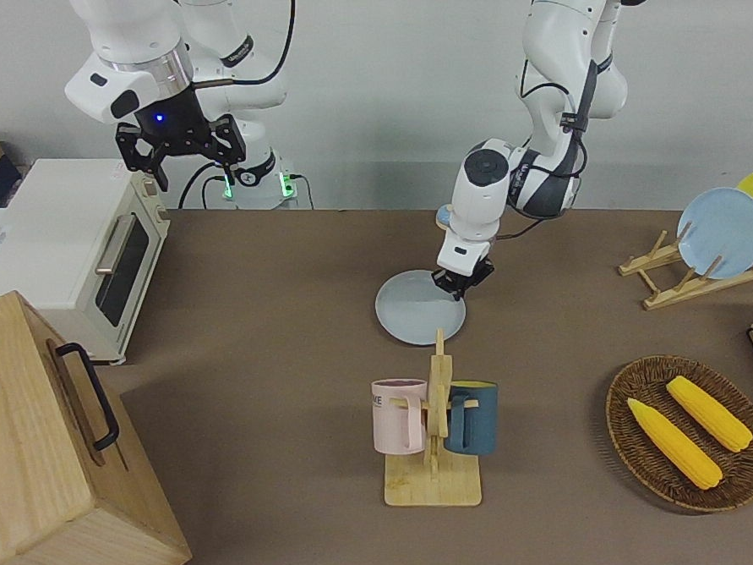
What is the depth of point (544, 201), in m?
0.850
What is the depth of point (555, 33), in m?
0.801
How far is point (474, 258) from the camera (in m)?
0.887
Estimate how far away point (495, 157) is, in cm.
80.6
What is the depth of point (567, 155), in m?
0.841
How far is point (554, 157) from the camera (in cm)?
85.0
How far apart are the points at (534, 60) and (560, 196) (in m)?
0.224
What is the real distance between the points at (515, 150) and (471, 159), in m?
0.105
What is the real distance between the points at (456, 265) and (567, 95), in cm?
32.3
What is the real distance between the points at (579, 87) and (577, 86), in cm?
0.3
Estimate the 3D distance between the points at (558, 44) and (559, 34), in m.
0.014
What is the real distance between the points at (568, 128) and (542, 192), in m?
0.109
